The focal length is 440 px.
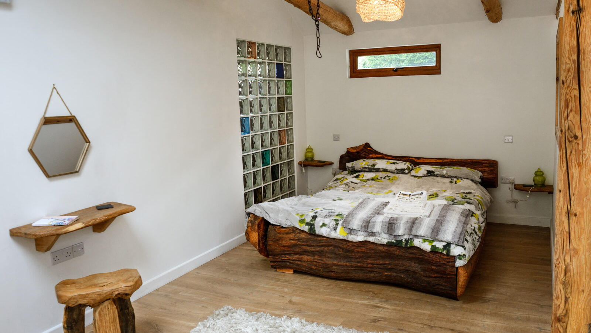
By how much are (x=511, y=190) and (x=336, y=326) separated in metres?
3.07

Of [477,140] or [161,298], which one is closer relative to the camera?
[161,298]

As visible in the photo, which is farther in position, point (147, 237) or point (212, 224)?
point (212, 224)

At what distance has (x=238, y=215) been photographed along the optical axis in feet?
14.7

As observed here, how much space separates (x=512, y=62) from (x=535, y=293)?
2.57 m

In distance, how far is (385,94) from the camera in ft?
17.4

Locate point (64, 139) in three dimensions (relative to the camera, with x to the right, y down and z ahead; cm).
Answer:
(-143, -17, 274)

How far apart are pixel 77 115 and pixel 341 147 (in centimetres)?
348

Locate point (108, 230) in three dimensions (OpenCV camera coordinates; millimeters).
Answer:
(-1295, 444, 3061)

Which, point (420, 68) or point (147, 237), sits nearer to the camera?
point (147, 237)

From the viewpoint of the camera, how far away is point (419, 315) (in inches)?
113

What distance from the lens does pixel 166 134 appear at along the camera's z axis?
11.6 feet

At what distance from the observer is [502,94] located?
15.6ft

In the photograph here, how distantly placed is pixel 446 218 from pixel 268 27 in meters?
2.81

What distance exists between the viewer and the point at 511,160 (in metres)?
4.80

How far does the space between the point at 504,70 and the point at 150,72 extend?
3587 millimetres

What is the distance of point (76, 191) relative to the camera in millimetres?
2846

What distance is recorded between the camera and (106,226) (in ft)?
9.64

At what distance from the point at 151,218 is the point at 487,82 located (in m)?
3.71

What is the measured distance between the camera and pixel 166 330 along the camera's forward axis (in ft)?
9.25

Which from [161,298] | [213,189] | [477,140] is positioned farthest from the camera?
[477,140]

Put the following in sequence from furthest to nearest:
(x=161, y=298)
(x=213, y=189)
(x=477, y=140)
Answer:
(x=477, y=140)
(x=213, y=189)
(x=161, y=298)

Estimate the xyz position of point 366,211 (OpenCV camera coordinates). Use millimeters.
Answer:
(553, 354, 3455)
